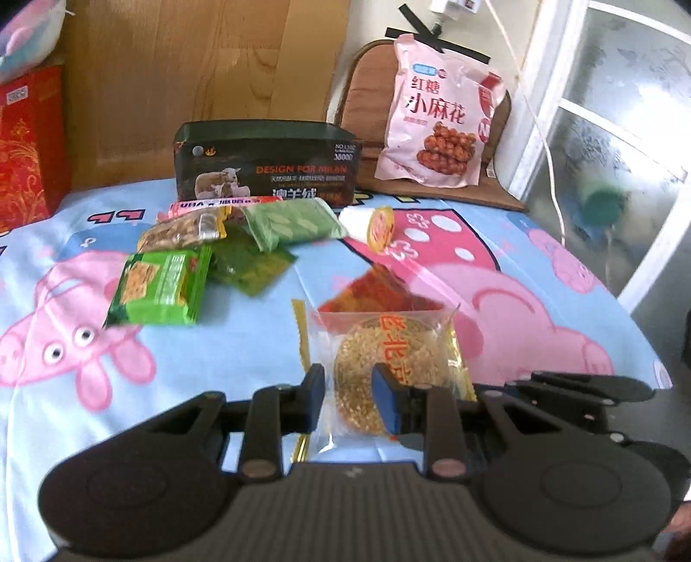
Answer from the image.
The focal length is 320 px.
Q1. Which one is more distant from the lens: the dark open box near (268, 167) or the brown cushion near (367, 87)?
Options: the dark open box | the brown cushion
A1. the brown cushion

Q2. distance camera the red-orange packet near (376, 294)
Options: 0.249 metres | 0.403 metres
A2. 0.249 metres

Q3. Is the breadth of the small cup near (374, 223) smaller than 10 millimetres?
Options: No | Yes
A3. No

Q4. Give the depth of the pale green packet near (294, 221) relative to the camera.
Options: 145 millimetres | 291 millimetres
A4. 291 millimetres

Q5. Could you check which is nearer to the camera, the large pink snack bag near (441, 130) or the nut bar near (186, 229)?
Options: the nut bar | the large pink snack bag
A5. the nut bar

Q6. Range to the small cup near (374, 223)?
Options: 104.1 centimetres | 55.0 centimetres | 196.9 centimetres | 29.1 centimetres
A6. 29.1 centimetres

